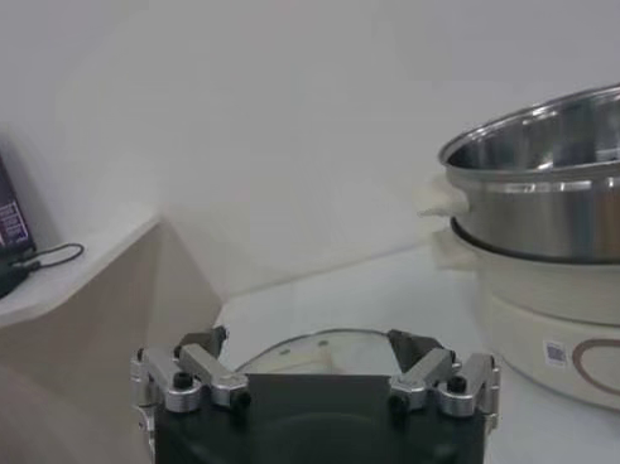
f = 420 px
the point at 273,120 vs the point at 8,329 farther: the point at 8,329
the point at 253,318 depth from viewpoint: 0.71 metres
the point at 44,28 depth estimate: 0.70 metres
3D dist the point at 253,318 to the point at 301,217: 0.20 metres
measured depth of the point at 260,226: 0.78 metres
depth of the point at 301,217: 0.77 metres
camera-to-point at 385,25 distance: 0.67 metres
